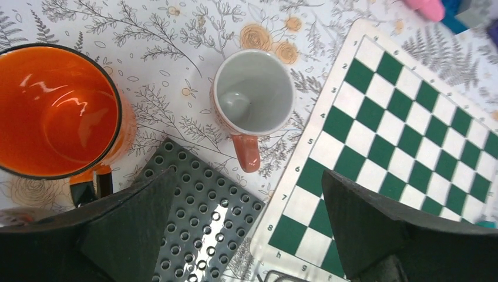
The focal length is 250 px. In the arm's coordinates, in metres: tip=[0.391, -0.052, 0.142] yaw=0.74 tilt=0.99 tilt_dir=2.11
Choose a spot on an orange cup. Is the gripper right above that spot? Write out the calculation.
Orange cup: pixel (68, 121)
Going straight down, the gripper lands at: (214, 171)
Gap right in the image ≈ -0.138 m
Gap up in the image ≈ 0.046 m
Image right, in the arm's axes = (cos(yaw), sin(yaw)) = (cos(0.74), sin(0.74)) = (0.738, 0.674)
Image up, in the arm's axes = (-sin(yaw), cos(yaw)) = (-0.674, 0.738)
Move = gap right · image right + gap up · image up = -0.138 · (0.738, 0.674) + 0.046 · (-0.674, 0.738) = (-0.133, -0.059) m
New position = tip + move = (0.391, -0.052) + (-0.133, -0.059) = (0.258, -0.111) m
Distance to move = √((-0.133)² + (-0.059)²) = 0.145 m
Lined up (within 0.02 m)? 0.145 ≥ 0.02, so no
